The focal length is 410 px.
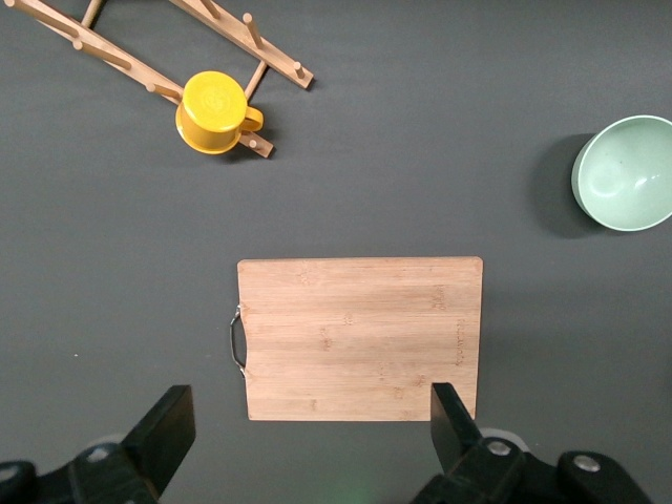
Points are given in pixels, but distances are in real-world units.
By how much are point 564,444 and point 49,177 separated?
2.727 feet

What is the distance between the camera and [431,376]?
57.5 centimetres

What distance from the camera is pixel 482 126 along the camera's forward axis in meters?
0.53

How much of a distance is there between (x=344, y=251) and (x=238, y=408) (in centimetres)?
28.7

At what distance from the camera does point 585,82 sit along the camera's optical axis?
0.51 meters

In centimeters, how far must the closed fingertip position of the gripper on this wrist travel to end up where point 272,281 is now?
40.3

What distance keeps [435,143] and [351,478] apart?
508 millimetres

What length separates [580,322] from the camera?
56.7 centimetres

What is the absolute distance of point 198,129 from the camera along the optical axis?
1.411 ft

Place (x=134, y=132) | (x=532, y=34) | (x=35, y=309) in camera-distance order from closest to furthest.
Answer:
(x=532, y=34) < (x=134, y=132) < (x=35, y=309)

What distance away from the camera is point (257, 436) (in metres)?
0.61

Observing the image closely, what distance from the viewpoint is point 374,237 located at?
555mm

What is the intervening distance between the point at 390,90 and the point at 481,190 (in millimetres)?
177

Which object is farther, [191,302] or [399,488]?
[399,488]

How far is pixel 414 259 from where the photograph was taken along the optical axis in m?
0.55

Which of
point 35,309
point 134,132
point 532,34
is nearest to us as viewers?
point 532,34

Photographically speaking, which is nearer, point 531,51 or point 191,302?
point 531,51

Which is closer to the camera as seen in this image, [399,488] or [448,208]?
[448,208]

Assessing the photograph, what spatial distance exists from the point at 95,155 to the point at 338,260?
359 mm

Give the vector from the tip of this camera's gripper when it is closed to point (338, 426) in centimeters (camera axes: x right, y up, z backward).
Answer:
(1.0, -19.2, -44.2)

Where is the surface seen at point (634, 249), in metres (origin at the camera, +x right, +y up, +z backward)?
(0.401, 0.010, -0.547)

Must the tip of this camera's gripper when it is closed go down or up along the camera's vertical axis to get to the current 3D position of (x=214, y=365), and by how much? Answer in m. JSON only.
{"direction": "down", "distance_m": 0.098}

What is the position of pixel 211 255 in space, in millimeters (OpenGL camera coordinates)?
(-178, 1, -567)

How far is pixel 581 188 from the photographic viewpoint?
1.600ft

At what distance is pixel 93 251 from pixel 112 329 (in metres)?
0.12

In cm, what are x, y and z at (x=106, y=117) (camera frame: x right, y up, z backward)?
(-30.9, 18.6, -53.7)

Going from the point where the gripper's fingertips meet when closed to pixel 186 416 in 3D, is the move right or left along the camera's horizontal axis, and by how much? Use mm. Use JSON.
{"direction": "left", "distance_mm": 45}
